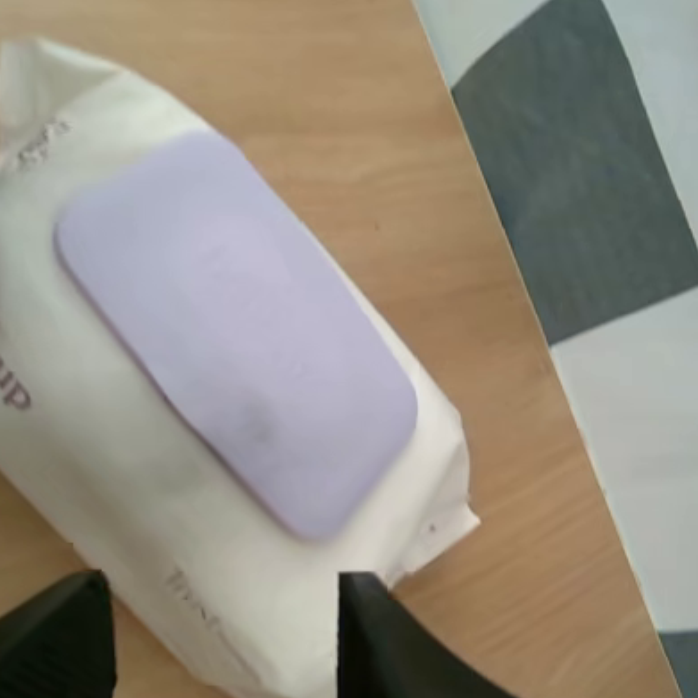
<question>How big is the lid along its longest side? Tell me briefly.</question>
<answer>11.2 cm end to end.</answer>
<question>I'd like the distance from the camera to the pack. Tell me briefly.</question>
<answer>Maybe 18.1 cm.</answer>
